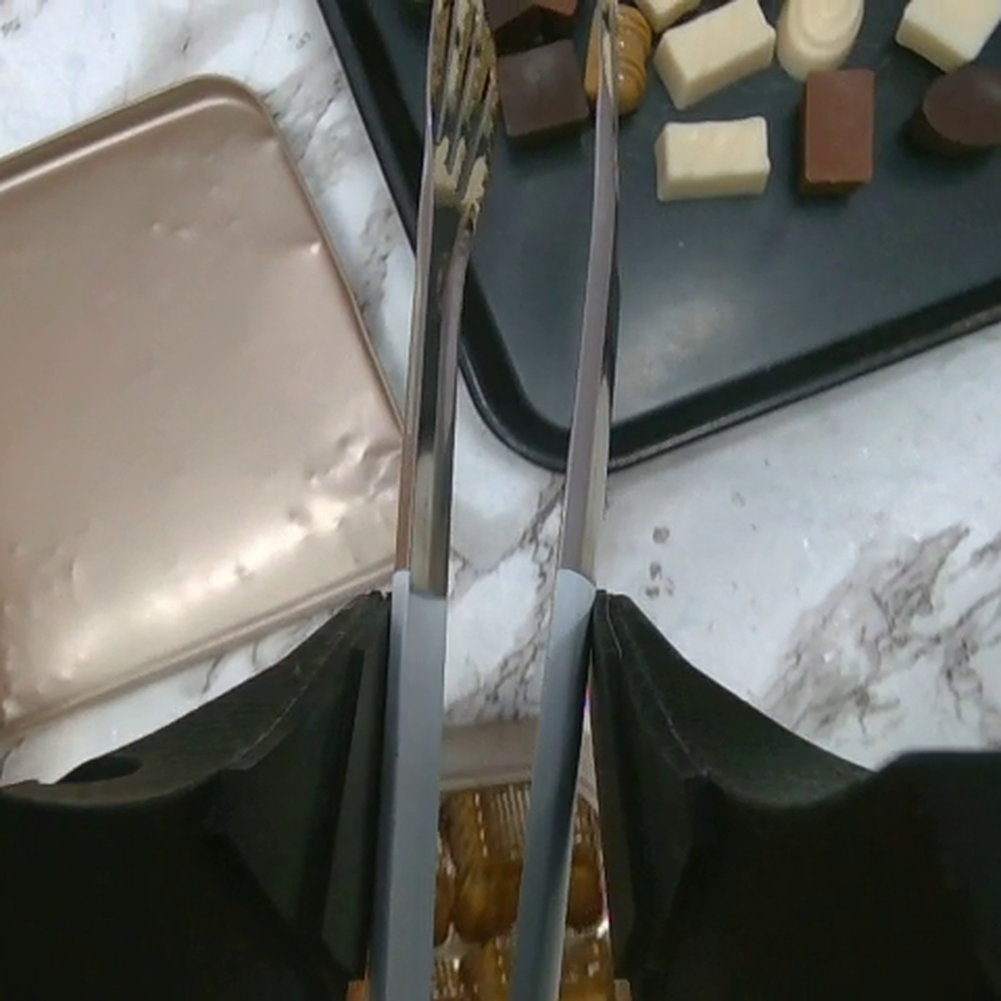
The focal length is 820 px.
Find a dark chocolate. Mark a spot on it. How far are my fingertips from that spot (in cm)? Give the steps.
Where the fingertips would meet: at (493, 614), depth ~ 14.9 cm
Dark chocolate: at (539, 82), depth ~ 26.5 cm
Forward = object depth - fingertip depth = 26.5 - 14.9 = 11.6 cm
Right of the fingertips ~ 1.0 cm
Down from the fingertips ~ -15.9 cm
Straight-line distance = sqrt(forward**2 + right**2 + down**2) = sqrt(11.6**2 + 1.0**2 + (-15.9)**2) = 19.7 cm
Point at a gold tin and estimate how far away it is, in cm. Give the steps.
Location: (128, 418)
Edges: (3, 162), (201, 658)
Size in pixels = sqrt((201 - 3)**2 + (658 - 162)**2) = 534 px
Actual size ~ 18.8 cm
Depth = focal length * actual size / size in pixels = 820 * 18.8 / 534 = 28.9 cm
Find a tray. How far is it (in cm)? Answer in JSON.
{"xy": [776, 297], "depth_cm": 27.6}
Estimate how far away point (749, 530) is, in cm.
27.6
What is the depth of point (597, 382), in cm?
14.5
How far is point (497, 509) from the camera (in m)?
0.280
